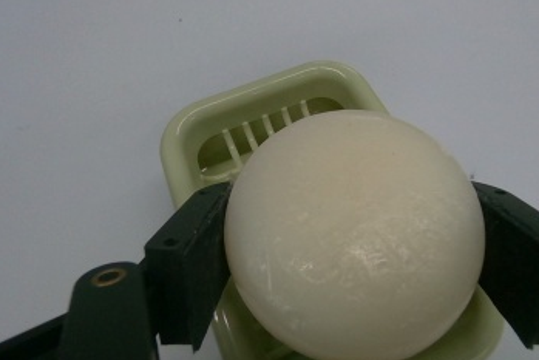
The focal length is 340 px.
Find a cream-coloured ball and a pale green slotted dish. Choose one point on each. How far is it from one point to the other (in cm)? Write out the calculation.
Cream-coloured ball: at (355, 230), depth ~ 6.9 cm
Pale green slotted dish: at (220, 129), depth ~ 13.6 cm
Gap in the image plane ~ 5.6 cm
Depth gap = 13.6 - 6.9 = 6.7 cm
Straight-line distance = sqrt(gap in the image plane**2 + depth gap**2) = sqrt(5.6**2 + 6.7**2) = 8.7 cm
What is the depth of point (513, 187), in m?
0.150
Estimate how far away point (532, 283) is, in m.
0.070
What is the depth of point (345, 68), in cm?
13.7
